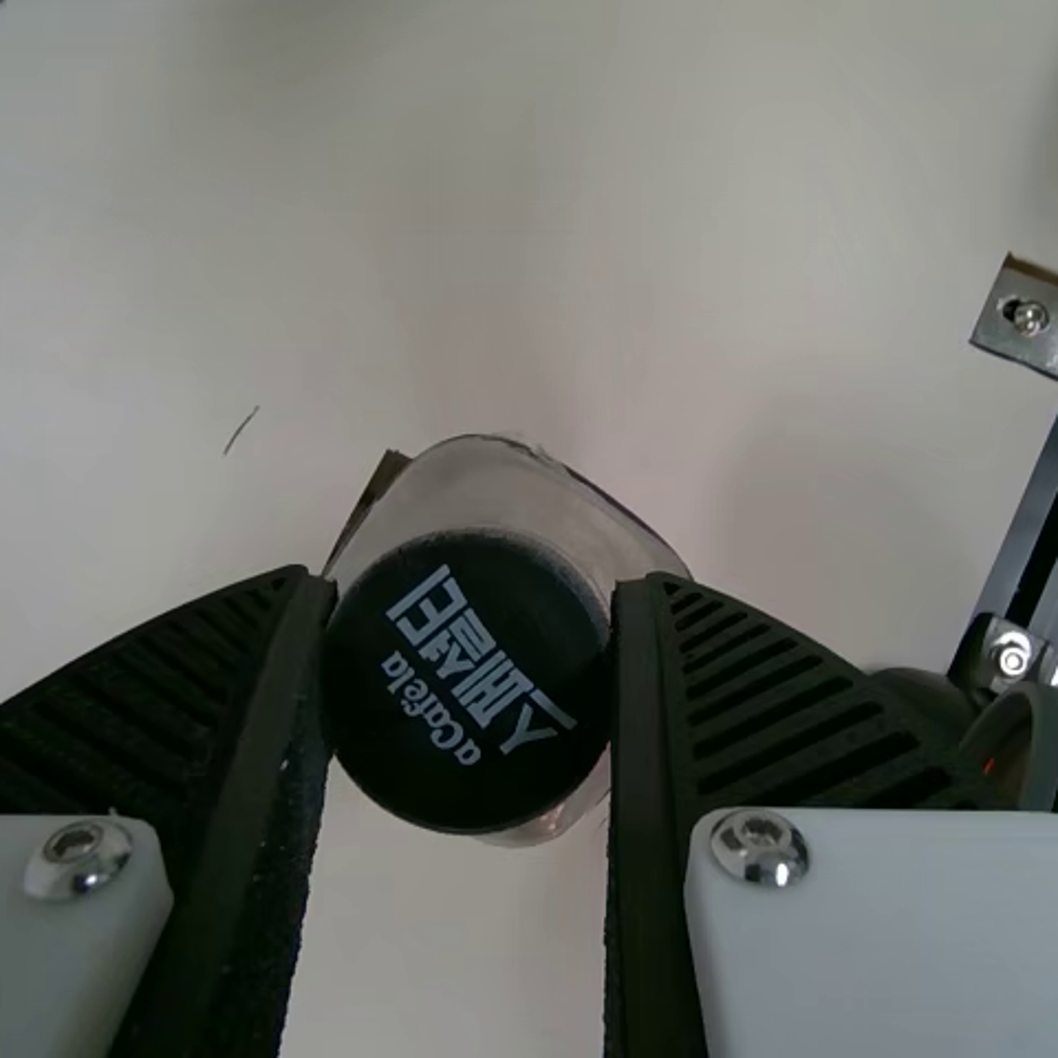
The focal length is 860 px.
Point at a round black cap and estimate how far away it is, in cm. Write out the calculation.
Position in the image: (463, 684)
Edge pixels: (466, 534), (466, 832)
Size in pixels = 832 - 534 = 298 px
Physical size ≈ 4.1 cm
Depth = focal length × physical size / size in pixels = 860 × 4.1 / 298 = 11.8 cm
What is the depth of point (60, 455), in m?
0.340
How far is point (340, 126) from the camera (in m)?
0.347
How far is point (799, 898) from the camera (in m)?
0.064
